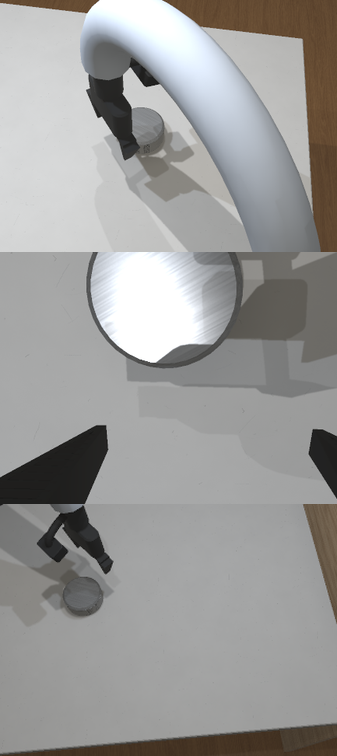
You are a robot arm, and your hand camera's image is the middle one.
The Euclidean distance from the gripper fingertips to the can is 3 inches.
